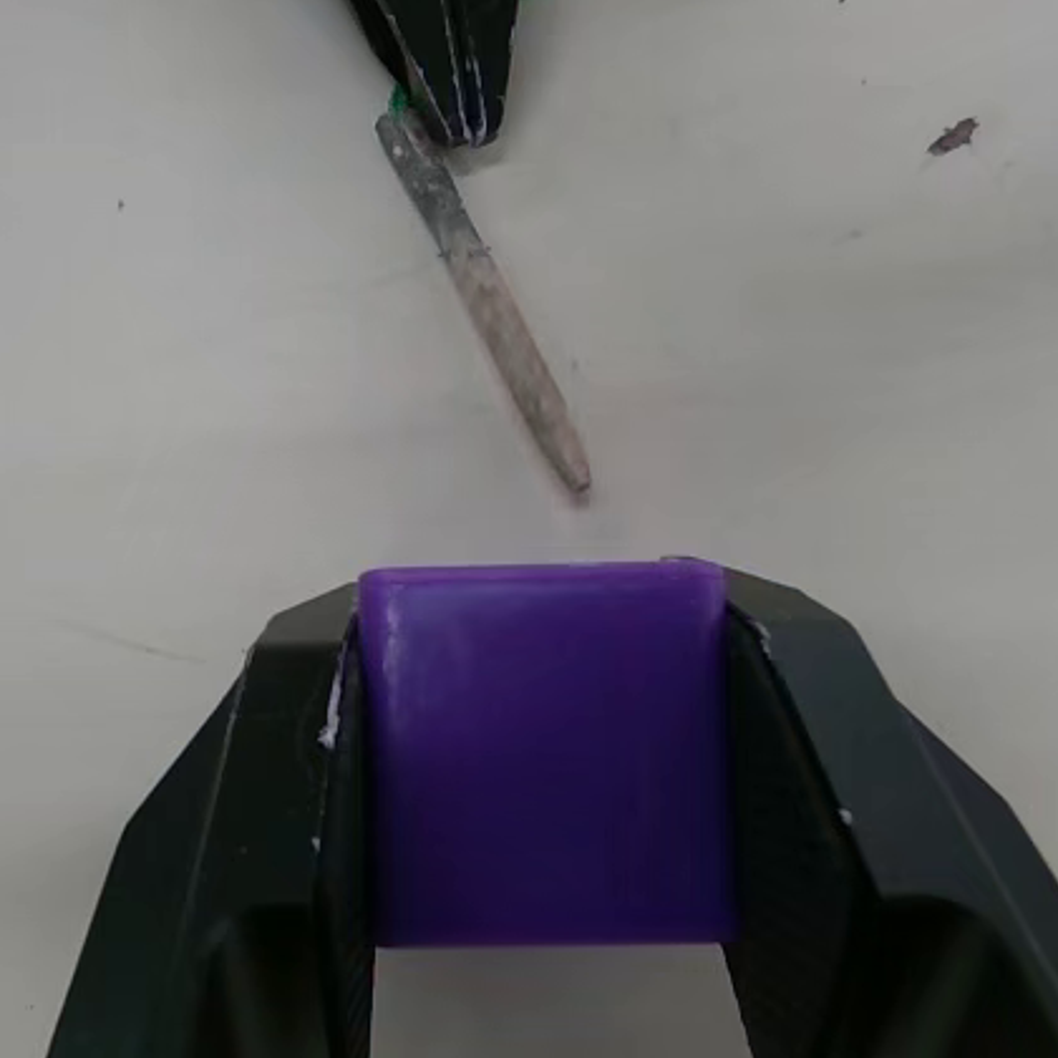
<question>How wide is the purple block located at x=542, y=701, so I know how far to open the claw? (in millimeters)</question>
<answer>I'd put it at 27 millimeters.</answer>
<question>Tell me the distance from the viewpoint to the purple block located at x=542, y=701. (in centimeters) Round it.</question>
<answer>8 centimeters, roughly.</answer>
